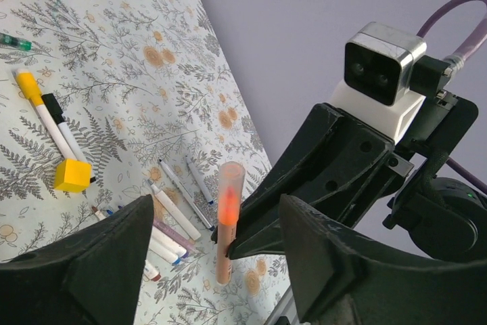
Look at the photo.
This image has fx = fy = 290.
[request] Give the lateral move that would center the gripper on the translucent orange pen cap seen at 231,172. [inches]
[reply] Seen from the wrist camera, the translucent orange pen cap seen at 231,172 is offset from the fingertips by 0.3in right.
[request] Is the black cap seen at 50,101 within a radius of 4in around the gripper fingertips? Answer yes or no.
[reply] no
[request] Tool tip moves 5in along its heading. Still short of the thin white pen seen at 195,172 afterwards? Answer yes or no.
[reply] yes
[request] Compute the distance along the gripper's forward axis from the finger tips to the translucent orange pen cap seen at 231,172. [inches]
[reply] The gripper's remaining advance to be level with the translucent orange pen cap seen at 231,172 is 0.5in.
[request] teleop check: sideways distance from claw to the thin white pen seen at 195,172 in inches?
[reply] In the left-right direction, the thin white pen seen at 195,172 is displaced from the claw by 1.5in left.
